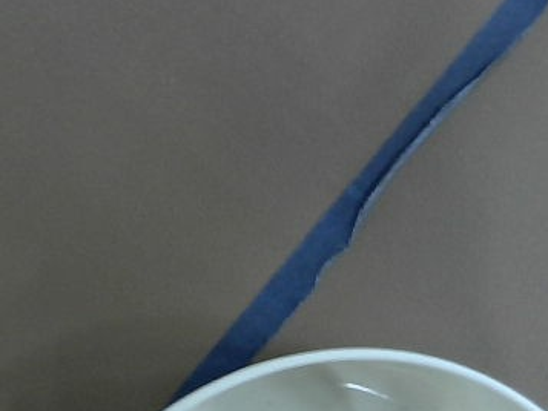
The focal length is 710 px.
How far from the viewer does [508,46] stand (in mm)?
181

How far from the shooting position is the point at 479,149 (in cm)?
18.1

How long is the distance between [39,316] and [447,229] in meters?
0.102

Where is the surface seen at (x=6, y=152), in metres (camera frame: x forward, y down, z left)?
(0.169, -0.012, 0.062)

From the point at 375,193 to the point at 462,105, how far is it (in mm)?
32

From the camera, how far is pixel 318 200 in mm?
177

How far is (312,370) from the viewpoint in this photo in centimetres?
17.4

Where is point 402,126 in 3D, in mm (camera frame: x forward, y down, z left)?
(179, -20, -33)

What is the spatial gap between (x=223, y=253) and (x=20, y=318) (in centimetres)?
4.9

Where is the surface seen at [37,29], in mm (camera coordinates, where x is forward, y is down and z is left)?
(169, -41, 55)

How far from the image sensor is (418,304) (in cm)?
18.0

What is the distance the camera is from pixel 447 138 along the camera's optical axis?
18.0cm

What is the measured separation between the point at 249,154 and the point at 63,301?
2.21 inches

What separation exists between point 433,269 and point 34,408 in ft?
0.335

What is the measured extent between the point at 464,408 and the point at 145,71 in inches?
4.39

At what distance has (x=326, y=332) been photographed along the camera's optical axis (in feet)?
0.582

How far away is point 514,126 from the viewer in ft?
0.596

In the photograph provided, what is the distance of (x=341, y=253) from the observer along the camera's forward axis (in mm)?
177
